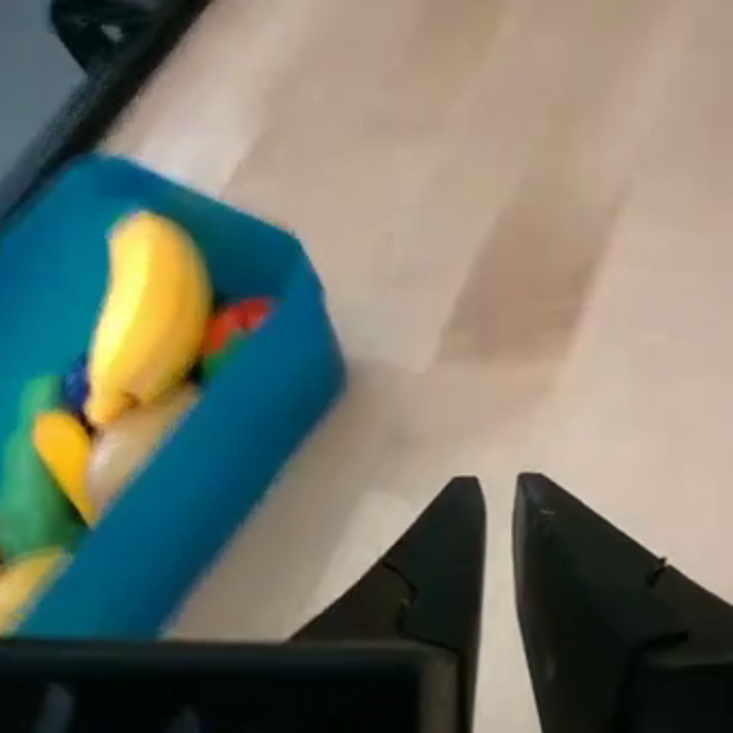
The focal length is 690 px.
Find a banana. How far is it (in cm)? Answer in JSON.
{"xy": [158, 301], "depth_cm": 23.2}
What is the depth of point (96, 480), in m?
0.225
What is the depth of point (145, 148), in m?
0.368
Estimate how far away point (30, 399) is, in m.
0.257
